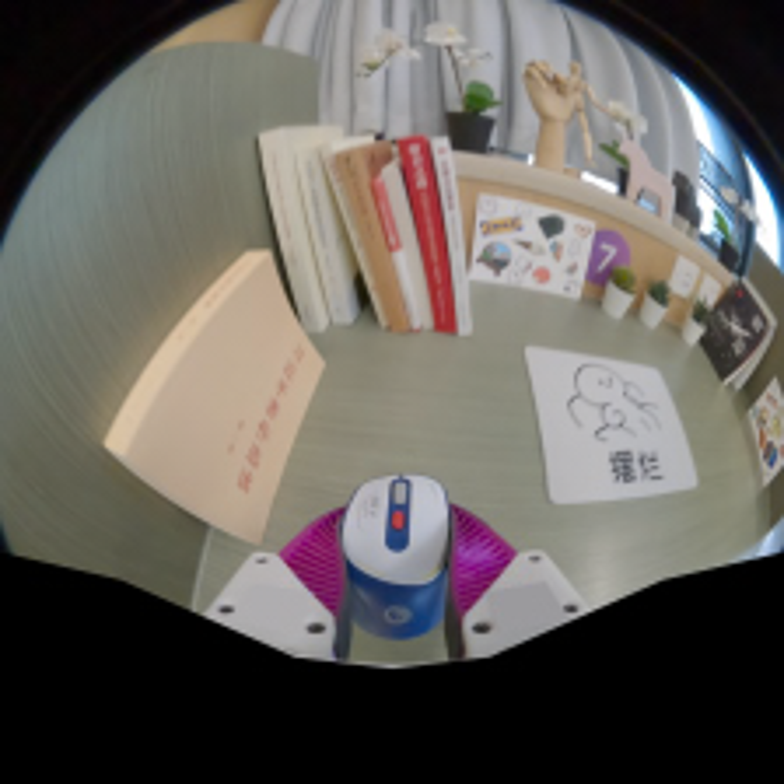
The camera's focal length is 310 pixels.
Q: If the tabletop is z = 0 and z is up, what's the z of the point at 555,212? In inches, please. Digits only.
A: 5.6
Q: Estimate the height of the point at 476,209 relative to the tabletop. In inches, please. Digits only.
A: 4.7
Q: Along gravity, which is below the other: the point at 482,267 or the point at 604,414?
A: point at 604,414
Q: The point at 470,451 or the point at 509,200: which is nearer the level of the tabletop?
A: point at 470,451
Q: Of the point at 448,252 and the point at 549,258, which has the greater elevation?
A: point at 448,252
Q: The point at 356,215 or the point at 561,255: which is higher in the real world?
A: point at 356,215
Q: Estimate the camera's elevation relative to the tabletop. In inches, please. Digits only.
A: 9.8
